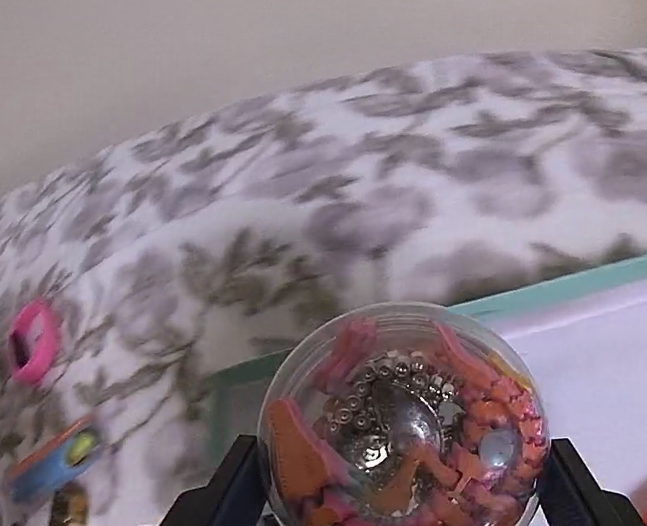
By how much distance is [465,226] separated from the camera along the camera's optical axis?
0.247 m

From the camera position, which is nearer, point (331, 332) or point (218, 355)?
point (331, 332)

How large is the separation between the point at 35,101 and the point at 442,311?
0.518 metres

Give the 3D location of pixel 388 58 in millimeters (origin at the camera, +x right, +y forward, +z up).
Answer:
(46, 363, 164)

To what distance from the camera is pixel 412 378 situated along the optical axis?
10.9 centimetres

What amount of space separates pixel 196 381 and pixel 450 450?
0.185 m

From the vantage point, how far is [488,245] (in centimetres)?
23.6

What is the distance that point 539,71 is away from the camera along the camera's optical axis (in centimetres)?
29.9

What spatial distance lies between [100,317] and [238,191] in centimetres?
13.1

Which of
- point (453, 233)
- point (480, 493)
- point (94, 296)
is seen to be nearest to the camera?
point (480, 493)

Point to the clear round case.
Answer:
(406,454)

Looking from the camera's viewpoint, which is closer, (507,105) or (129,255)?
(507,105)

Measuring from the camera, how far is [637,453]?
15.2cm

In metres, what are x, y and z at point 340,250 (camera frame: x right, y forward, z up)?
(0.009, 0.267, 0.007)

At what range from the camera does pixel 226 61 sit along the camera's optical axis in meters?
0.386

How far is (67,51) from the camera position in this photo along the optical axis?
39.9 centimetres

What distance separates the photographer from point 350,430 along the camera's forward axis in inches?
4.20

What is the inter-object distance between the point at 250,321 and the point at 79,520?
0.516ft

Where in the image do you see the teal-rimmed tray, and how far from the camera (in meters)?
[596,287], 0.181 meters
